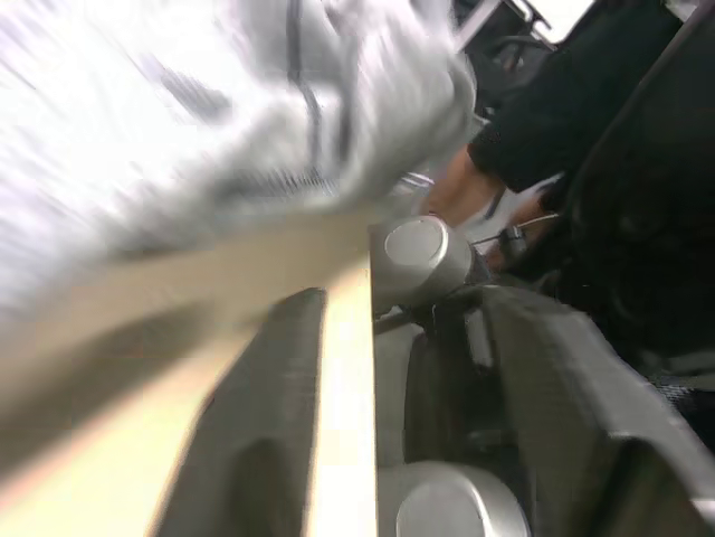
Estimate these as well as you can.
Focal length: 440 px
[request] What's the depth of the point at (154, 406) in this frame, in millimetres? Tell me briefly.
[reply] From the viewpoint of this photo, the point at (154, 406) is 107 mm away.
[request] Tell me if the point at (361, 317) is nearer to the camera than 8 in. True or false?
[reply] true
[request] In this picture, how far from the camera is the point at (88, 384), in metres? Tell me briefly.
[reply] The estimated depth of the point at (88, 384) from the camera is 0.100 m.
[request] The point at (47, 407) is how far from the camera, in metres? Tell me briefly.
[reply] In camera coordinates, the point at (47, 407) has a depth of 0.096 m.
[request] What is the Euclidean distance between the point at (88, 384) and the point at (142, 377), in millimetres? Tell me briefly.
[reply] Going straight from the point at (88, 384) to the point at (142, 377) covers 12 mm.
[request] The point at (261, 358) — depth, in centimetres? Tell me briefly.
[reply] Along the camera's viewing axis, the point at (261, 358) is 7.1 cm out.
